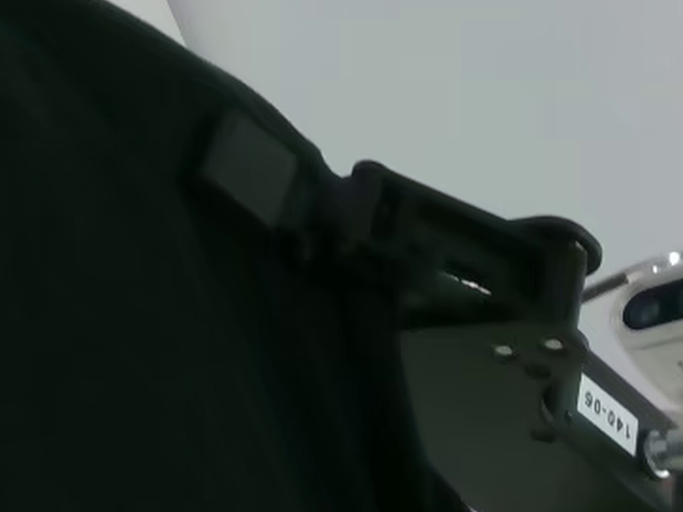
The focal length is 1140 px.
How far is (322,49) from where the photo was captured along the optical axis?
0.796 metres

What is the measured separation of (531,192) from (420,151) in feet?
0.257

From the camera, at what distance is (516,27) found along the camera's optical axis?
30.00 inches

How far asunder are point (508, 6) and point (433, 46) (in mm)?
55

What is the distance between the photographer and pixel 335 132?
0.786 m

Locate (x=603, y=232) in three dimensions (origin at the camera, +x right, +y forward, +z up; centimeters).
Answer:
(16.4, 73.4, 1.5)

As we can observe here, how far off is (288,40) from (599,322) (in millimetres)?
286

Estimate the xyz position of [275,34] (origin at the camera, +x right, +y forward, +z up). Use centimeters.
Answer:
(-4.6, 80.6, 15.7)

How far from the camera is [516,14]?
763 mm

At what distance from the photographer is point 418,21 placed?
0.780 meters

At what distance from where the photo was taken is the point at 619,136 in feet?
2.420

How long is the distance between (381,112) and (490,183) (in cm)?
9.0

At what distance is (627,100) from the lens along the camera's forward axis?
739 millimetres

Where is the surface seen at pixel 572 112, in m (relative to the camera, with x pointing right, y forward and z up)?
(0.148, 0.747, 0.093)

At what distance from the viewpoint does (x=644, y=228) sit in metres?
0.729

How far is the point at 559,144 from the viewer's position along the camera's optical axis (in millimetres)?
747
